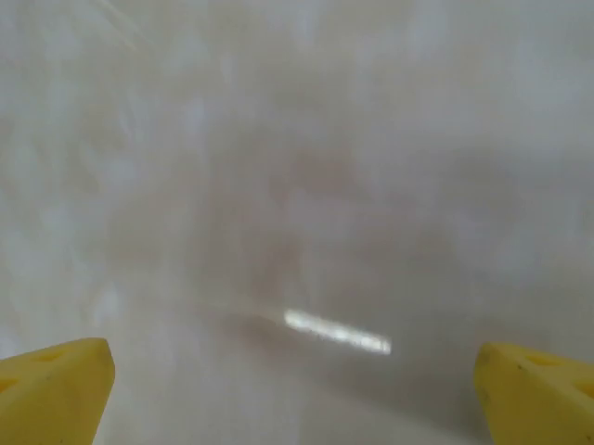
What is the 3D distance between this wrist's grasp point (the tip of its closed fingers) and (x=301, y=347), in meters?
0.02

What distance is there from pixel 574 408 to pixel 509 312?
0.129 ft

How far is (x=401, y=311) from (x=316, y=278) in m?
0.03

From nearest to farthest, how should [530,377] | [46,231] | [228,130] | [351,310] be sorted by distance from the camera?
[530,377] < [351,310] < [228,130] < [46,231]

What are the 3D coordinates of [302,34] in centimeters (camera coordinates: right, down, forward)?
(0.4, -7.1, 13.5)

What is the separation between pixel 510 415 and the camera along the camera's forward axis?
0.263ft

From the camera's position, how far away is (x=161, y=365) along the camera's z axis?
0.429 feet

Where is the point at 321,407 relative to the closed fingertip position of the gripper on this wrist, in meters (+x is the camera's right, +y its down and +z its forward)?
(0.009, 0.021, 0.017)

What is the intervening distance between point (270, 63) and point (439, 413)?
0.423ft

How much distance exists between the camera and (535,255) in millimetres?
100

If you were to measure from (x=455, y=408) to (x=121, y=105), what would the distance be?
16.8 centimetres

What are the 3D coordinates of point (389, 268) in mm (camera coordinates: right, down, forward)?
(30, 13, 112)

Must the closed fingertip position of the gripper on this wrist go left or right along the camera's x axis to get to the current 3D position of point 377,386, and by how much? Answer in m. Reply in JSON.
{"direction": "right", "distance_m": 0.025}

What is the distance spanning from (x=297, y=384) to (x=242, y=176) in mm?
73

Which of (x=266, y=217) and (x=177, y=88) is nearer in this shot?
(x=266, y=217)

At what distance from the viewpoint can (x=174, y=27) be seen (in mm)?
156

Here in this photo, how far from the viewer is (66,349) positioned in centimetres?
8.3

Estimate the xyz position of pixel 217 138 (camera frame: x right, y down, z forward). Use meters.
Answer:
(-0.028, -0.033, 0.139)

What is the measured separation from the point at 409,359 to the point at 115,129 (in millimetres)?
146

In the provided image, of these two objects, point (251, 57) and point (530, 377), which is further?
point (251, 57)

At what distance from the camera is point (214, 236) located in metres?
0.13

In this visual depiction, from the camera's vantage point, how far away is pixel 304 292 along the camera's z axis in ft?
0.39

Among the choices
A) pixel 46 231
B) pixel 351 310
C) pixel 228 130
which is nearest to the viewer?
pixel 351 310

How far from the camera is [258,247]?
4.97 inches

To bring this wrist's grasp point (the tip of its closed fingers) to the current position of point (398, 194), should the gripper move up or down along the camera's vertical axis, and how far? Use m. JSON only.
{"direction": "up", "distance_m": 0.044}

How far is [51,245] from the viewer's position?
15.7 centimetres

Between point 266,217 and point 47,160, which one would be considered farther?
point 47,160
